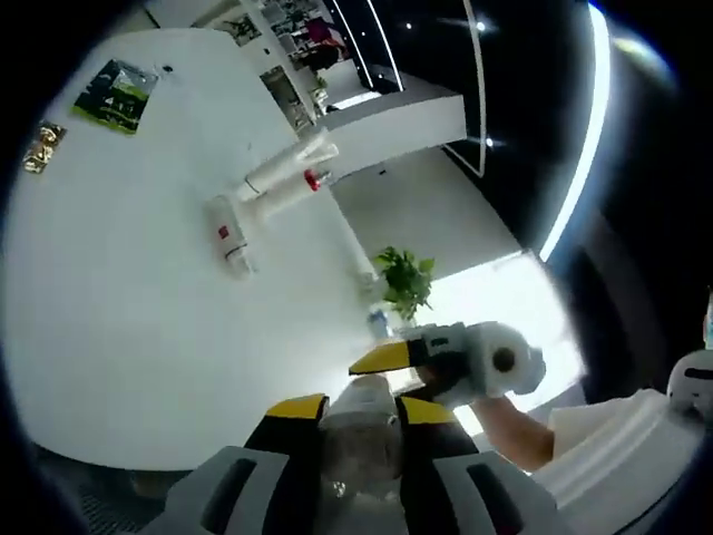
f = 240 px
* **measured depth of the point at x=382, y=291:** 113.4cm
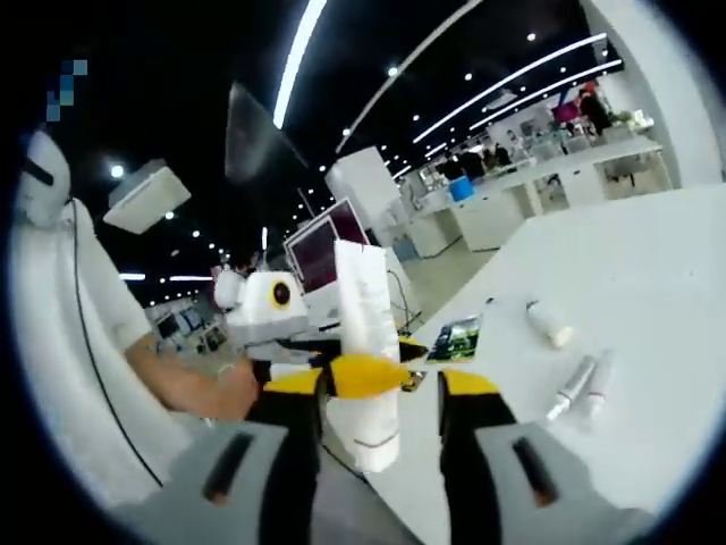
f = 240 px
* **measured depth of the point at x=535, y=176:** 200.0cm
